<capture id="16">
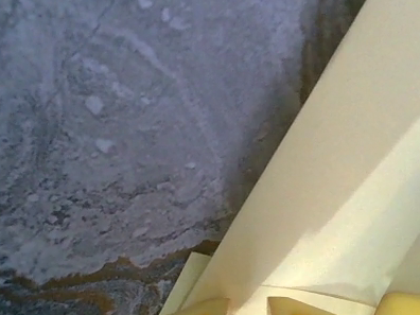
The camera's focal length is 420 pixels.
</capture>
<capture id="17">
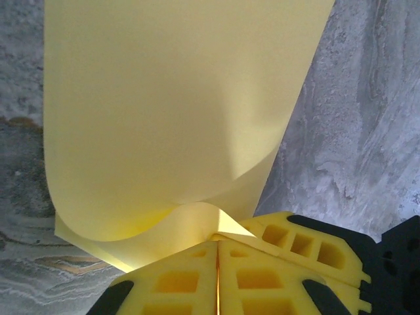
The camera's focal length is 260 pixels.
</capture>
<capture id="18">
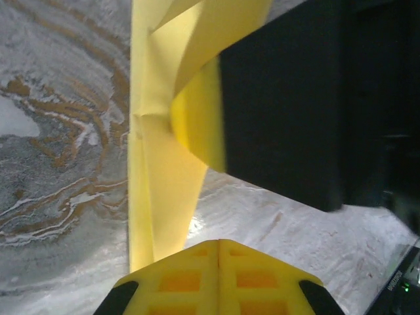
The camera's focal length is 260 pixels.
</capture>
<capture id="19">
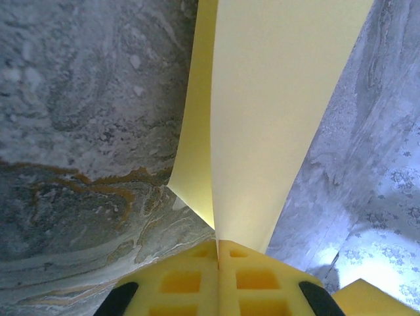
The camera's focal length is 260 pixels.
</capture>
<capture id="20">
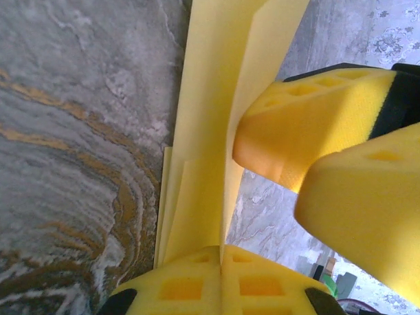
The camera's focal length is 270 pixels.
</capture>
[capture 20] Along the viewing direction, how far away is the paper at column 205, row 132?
7.7cm
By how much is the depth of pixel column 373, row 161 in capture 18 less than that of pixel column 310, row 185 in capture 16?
2.0cm
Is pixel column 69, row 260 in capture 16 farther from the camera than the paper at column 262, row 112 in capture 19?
No
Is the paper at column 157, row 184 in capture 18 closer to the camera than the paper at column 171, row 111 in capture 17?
No
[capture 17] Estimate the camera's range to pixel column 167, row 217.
10.3cm
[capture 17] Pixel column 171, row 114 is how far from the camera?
8.6cm
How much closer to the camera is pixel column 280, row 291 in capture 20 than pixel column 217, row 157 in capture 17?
4.5cm
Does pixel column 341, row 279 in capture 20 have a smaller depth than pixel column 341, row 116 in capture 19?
No
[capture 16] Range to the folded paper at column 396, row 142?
10.2cm
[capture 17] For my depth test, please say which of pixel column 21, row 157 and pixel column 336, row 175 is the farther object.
Pixel column 336, row 175
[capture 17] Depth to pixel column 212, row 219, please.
11.9cm
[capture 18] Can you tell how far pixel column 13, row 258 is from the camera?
8.2cm
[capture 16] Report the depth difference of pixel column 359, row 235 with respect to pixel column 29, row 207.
4.3cm
